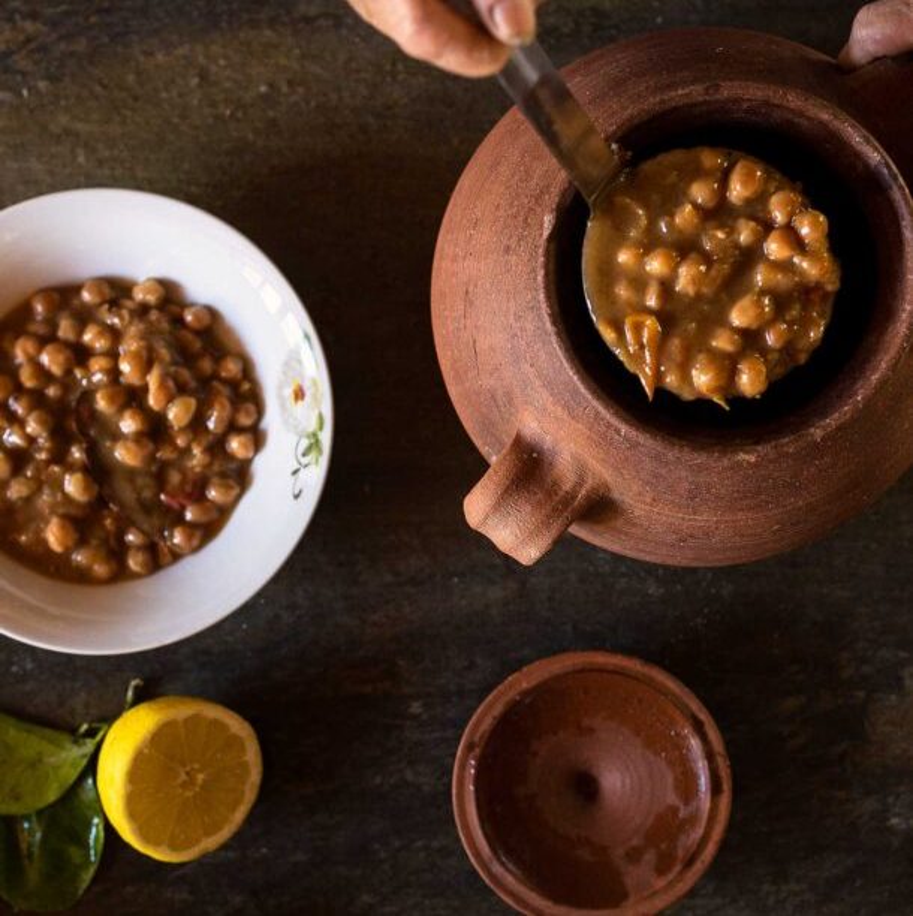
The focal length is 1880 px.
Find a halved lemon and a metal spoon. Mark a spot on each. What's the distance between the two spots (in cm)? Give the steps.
Halved lemon: at (178, 776), depth ~ 76.5 cm
Metal spoon: at (562, 120), depth ~ 59.0 cm
Difference across the image ~ 27.7 cm
Depth difference = 76.5 - 59.0 = 17.5 cm
Total distance = sqrt(difference across the image**2 + depth difference**2) = sqrt(27.7**2 + 17.5**2) = 32.8 cm
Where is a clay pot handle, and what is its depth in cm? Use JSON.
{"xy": [532, 496], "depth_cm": 62.9}
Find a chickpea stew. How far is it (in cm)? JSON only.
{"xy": [710, 273], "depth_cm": 62.1}
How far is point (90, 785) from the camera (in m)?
0.800
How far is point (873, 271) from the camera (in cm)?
63.5
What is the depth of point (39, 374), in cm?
77.2
